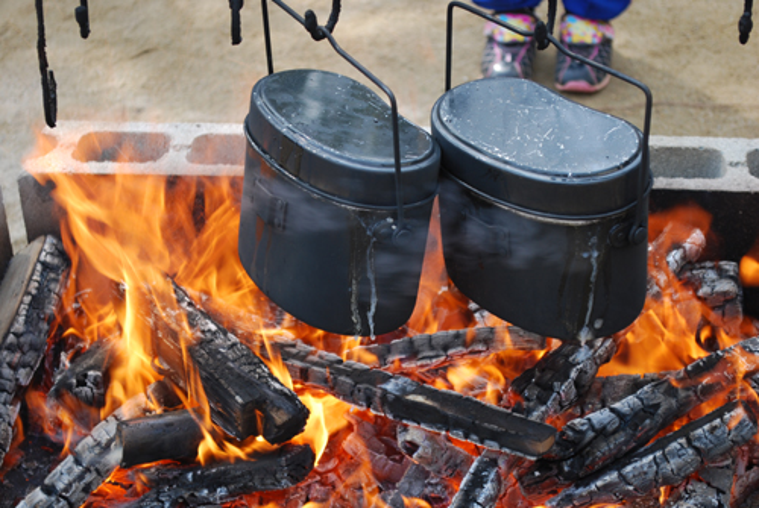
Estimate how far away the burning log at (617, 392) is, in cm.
131.2
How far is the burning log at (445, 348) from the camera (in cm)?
133.7
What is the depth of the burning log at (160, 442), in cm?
125.5
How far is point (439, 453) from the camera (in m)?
1.258
